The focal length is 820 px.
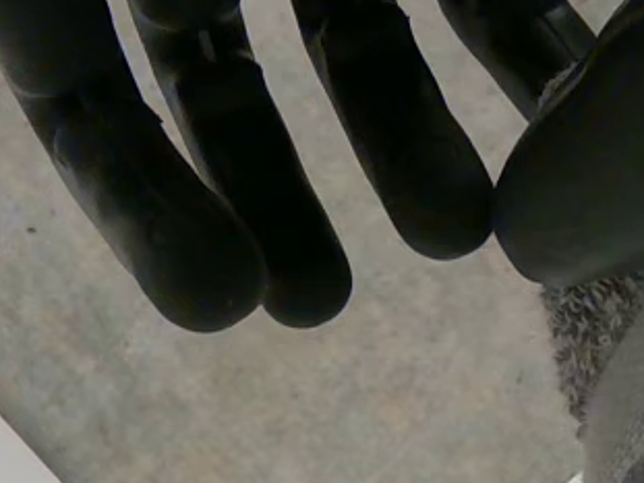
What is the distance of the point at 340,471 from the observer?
0.701 metres

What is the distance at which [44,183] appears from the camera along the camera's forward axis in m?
0.721

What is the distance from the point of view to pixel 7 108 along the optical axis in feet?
2.373

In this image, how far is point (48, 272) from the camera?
28.30 inches

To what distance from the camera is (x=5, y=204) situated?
0.722 m

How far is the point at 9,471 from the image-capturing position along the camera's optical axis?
2.112 ft

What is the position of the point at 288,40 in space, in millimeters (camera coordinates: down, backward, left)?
(-167, -717, 25)

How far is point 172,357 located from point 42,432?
127mm

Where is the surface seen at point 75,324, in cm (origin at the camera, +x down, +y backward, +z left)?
(7.2, -71.7, 20.6)

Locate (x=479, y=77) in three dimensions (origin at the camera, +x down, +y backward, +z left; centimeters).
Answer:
(-14.0, -70.7, -13.7)

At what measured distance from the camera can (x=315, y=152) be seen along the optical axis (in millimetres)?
714

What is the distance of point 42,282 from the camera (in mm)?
719

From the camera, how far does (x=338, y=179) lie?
2.334 feet
